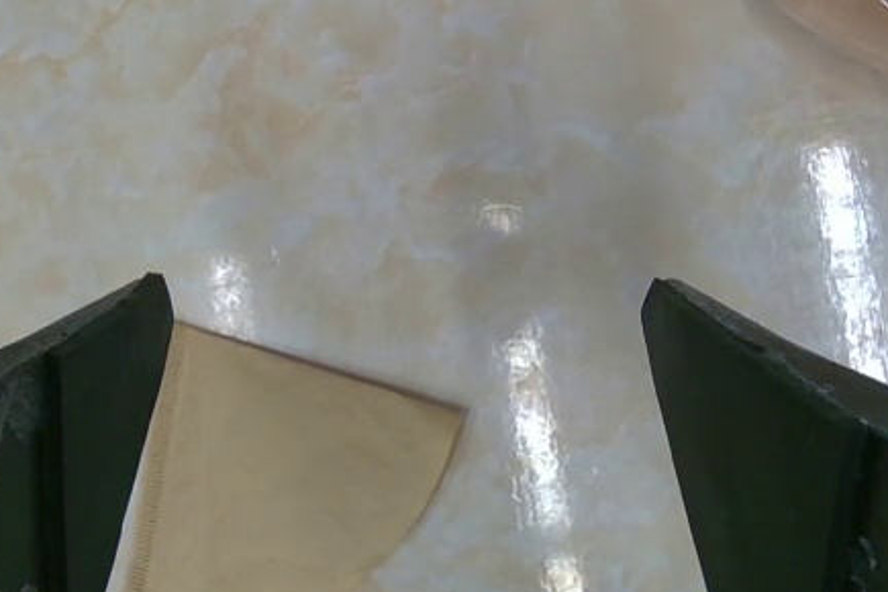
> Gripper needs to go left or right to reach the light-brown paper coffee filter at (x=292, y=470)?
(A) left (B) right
(A)
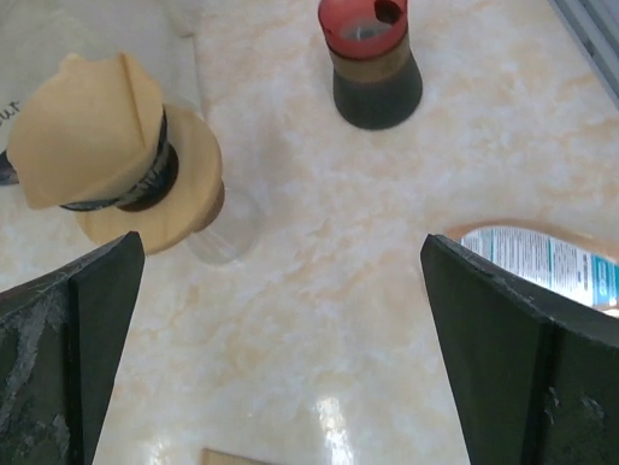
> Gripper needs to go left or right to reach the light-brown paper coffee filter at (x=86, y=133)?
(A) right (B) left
(B)
